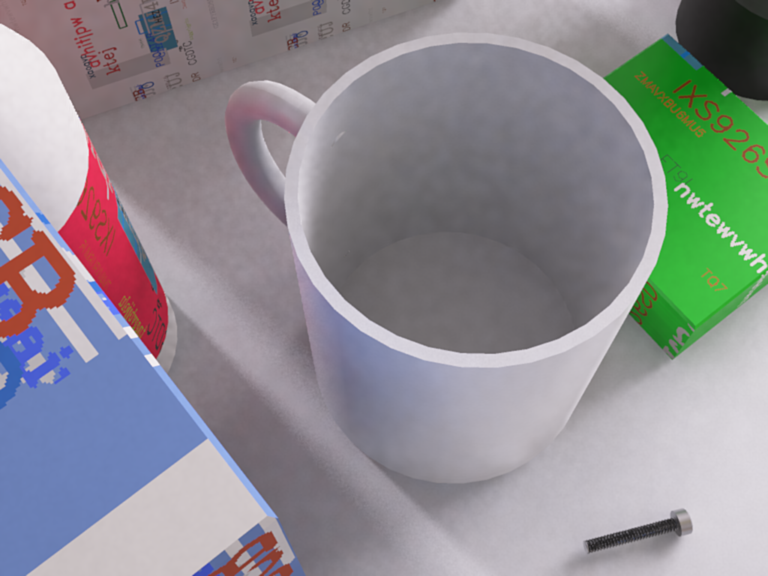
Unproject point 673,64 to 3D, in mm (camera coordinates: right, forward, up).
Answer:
(95, 333, 73)

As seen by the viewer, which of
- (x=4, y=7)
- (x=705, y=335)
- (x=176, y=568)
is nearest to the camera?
(x=176, y=568)

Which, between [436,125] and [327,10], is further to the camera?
[327,10]

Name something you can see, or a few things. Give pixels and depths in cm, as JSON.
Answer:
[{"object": "bolt", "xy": [631, 535], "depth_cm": 29.3}]

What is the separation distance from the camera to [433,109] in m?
0.268

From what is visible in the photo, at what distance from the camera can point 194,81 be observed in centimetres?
36.2

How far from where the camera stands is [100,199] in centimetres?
23.6

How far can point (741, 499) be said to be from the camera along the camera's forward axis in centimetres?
30.2

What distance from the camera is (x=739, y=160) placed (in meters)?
0.318

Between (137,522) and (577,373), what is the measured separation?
0.472 ft

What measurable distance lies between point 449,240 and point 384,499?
8.6 centimetres

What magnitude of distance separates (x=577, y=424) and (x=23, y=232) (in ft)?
0.712

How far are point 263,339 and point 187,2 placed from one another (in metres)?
0.110

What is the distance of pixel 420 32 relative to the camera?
0.372 meters

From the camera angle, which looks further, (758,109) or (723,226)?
(758,109)

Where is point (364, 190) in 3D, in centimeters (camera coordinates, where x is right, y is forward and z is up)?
(-0.5, 28.9, 2.8)

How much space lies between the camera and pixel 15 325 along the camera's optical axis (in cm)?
12.2

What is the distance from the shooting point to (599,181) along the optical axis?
262 millimetres
